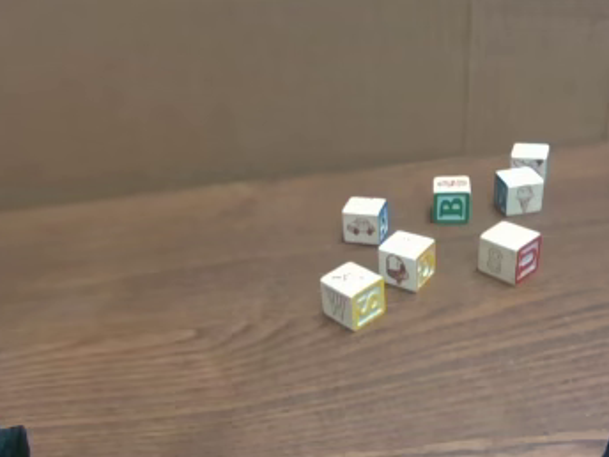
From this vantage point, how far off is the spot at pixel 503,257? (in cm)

40.1 cm

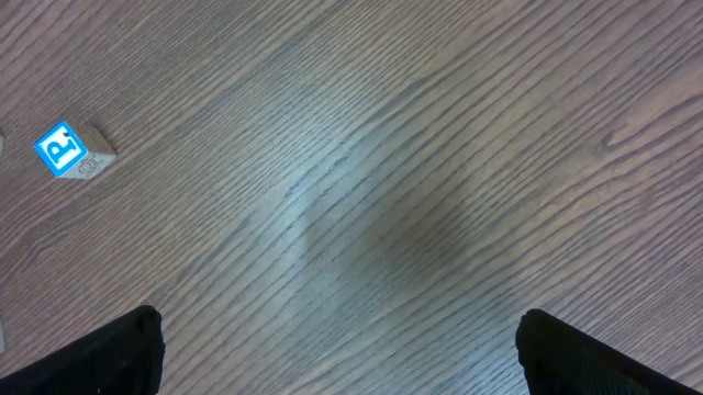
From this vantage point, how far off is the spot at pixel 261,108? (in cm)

27.1 cm

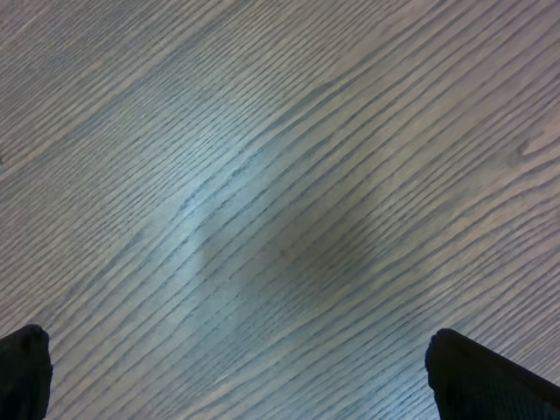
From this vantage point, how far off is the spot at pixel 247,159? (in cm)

26.6 cm

